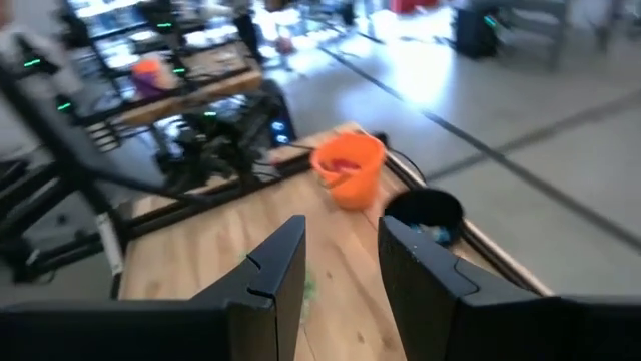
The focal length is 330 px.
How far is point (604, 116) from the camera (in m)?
2.25
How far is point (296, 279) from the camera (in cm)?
8.0
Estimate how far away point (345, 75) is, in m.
3.83
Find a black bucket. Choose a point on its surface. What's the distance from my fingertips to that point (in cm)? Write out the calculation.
Where the fingertips would meet: pixel (350, 235), depth ≈ 10.9 cm
Black bucket: pixel (428, 207), depth ≈ 63.1 cm
Ahead = object depth − fingertip depth = 63.1 − 10.9 = 52.2 cm
Right of the fingertips ≈ 20.0 cm
Down from the fingertips ≈ 3.5 cm
Straight-line distance = √(ahead² + right² + down²) = √(52.2² + 20.0² + 3.5²) = 56.0 cm
